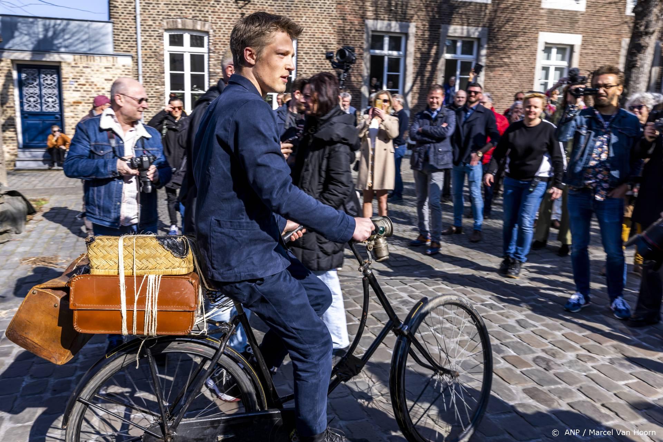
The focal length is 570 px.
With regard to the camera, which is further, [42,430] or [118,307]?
[42,430]

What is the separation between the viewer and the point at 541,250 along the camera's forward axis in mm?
7516

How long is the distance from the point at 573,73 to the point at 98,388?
6055 millimetres

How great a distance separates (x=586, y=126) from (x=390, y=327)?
130 inches

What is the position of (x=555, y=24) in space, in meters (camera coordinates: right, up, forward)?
(7.76, 6.82, 19.67)

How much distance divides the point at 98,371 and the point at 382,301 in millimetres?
1352

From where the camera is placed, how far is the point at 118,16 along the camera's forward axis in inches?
613

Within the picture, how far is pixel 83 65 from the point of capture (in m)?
15.7

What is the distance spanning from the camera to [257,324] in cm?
472

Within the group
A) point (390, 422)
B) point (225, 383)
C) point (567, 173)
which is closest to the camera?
point (225, 383)

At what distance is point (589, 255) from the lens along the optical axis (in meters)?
7.34

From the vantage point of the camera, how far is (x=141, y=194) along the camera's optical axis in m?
4.00

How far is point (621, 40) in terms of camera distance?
20.5 m

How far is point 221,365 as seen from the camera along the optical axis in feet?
8.34

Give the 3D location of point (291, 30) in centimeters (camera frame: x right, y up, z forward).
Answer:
(-17, 81, 240)

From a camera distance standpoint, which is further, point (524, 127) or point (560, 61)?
point (560, 61)

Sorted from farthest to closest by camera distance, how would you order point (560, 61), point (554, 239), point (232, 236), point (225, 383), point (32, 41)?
point (560, 61) → point (32, 41) → point (554, 239) → point (225, 383) → point (232, 236)

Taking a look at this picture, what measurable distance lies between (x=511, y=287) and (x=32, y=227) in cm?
673

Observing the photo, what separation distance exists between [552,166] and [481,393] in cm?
369

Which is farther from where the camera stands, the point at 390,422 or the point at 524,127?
the point at 524,127

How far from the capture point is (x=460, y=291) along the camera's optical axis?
5.73 m

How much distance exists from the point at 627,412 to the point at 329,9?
628 inches

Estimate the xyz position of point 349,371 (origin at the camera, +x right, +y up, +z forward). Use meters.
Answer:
(0.09, -0.75, 2.83)
